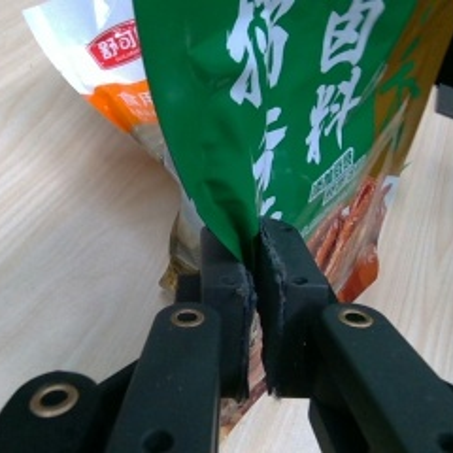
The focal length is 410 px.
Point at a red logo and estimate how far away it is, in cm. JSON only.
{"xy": [114, 48], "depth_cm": 24.2}
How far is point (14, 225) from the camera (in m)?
0.229
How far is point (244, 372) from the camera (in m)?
0.081
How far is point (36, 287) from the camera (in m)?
0.211
